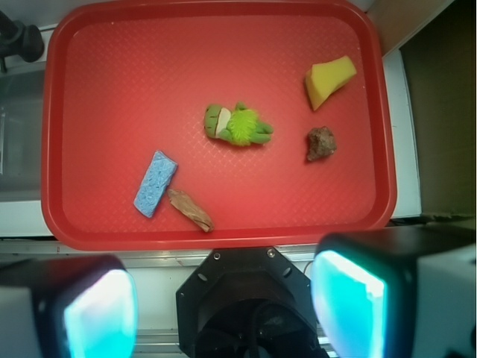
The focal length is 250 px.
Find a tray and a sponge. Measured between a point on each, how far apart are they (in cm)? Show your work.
Tray: pixel (67, 148), depth ≈ 27.6 cm
Sponge: pixel (329, 80), depth ≈ 26.7 cm
Offset across the image ≈ 30.8 cm
Depth offset = 27.6 − 26.7 = 0.9 cm
Total distance = √(offset across the image² + depth offset²) = √(30.8² + 0.9²) = 30.8 cm
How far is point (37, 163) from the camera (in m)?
0.276
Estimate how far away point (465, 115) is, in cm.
22.4
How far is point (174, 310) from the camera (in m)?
0.272
